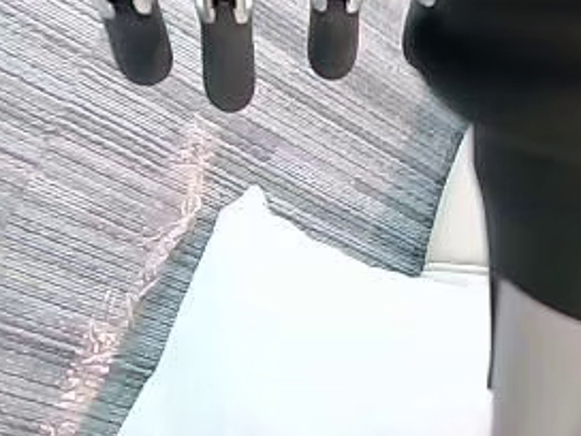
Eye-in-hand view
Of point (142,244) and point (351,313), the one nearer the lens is point (351,313).
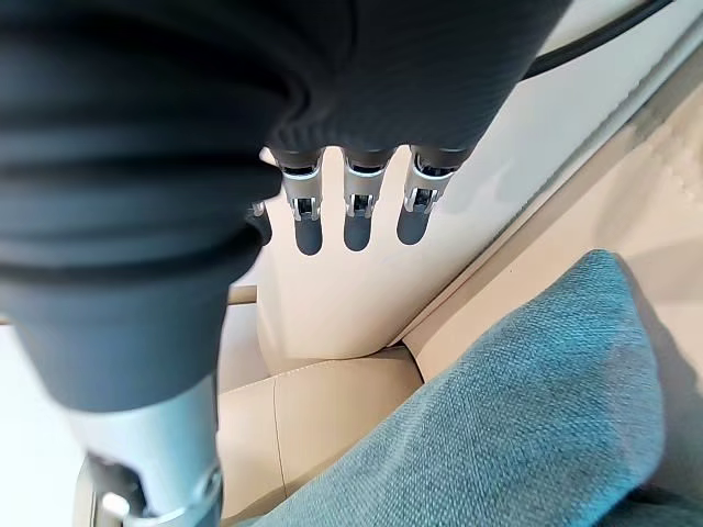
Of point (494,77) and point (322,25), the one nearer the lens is point (322,25).
